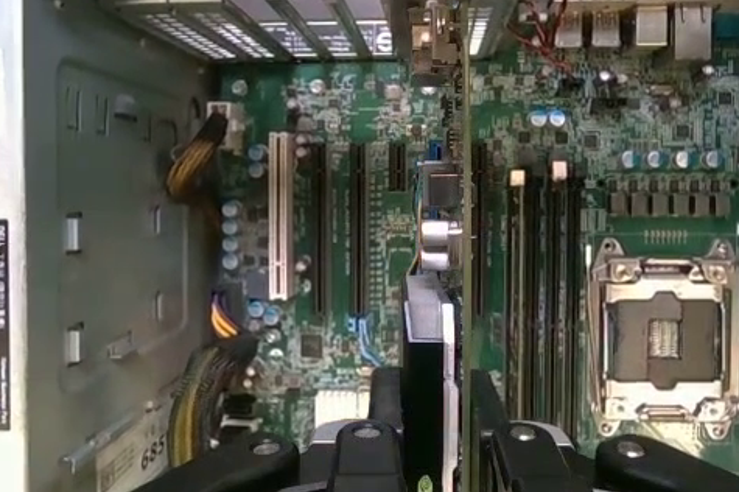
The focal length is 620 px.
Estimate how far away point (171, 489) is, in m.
0.094
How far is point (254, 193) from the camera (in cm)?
32.3
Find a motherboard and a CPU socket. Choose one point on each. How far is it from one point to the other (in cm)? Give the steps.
Motherboard: pixel (661, 248), depth ~ 30.9 cm
CPU socket: pixel (665, 313), depth ~ 30.8 cm
Gap across the image ~ 3.3 cm
Depth gap = 30.9 - 30.8 = 0.1 cm
Total distance = sqrt(gap across the image**2 + depth gap**2) = sqrt(3.3**2 + 0.1**2) = 3.3 cm
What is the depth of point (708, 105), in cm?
30.6
